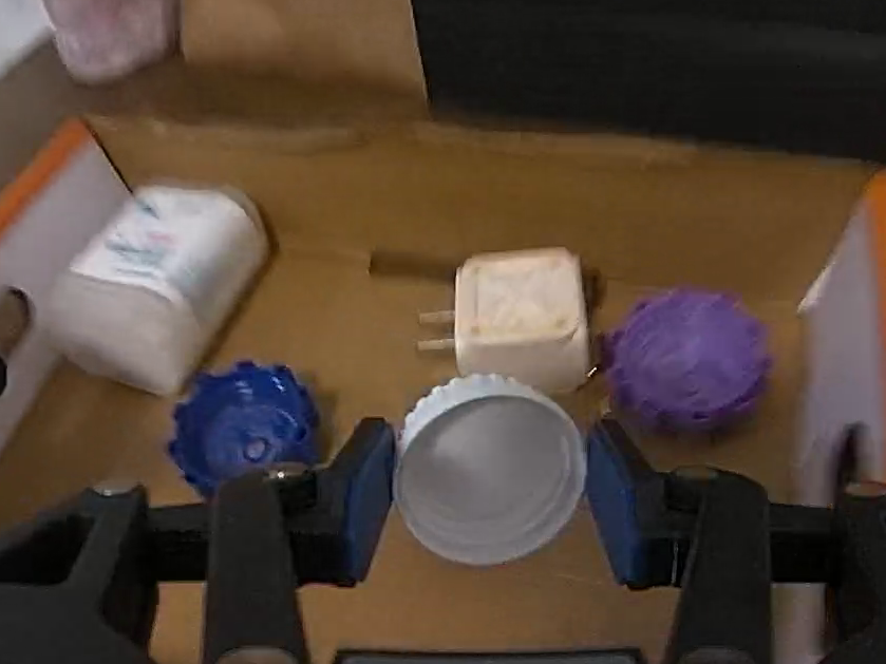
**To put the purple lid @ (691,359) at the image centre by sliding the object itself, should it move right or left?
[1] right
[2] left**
2

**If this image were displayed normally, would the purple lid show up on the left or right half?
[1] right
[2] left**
1

